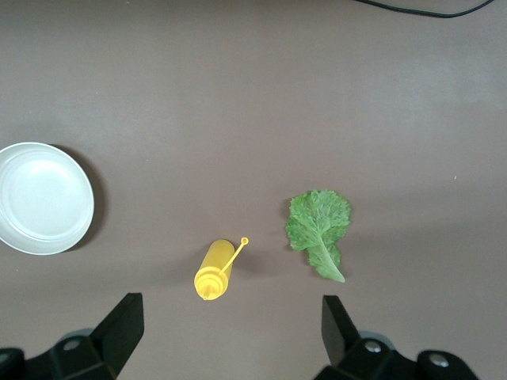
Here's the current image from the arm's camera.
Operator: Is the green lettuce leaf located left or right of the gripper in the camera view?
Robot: right
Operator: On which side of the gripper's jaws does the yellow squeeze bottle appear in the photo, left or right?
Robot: left
